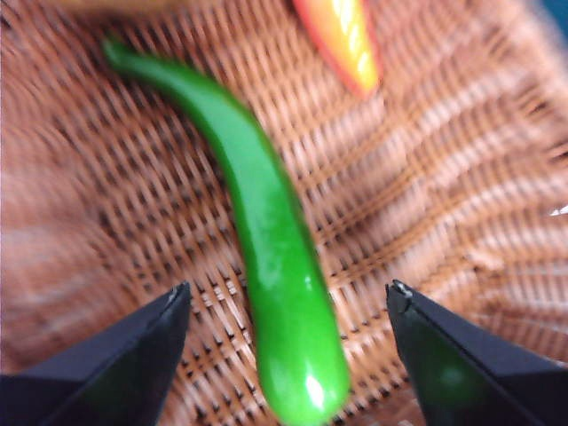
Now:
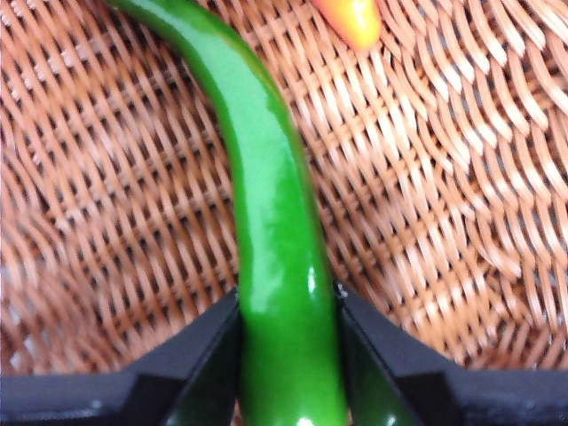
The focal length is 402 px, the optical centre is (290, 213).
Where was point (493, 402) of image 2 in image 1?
on the gripper
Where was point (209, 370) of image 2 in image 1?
on the gripper
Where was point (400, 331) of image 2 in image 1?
on the gripper
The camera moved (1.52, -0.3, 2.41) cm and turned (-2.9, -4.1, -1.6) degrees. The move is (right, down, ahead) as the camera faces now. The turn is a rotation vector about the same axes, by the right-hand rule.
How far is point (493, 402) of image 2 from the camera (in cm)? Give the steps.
Match in image 1: it moves with the camera, so can't triangulate
Depth by eye ≈ 6.0 cm
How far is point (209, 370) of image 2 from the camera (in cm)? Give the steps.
Match in image 1: it moves with the camera, so can't triangulate
Depth by eye ≈ 8.9 cm
